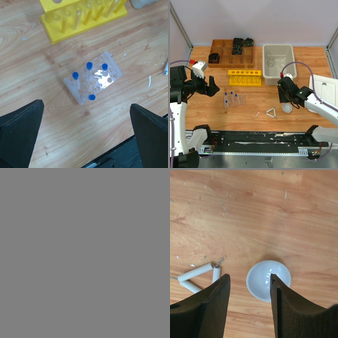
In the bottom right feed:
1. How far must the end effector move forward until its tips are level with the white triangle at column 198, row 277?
about 0.058 metres
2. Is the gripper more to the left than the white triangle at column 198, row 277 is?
no
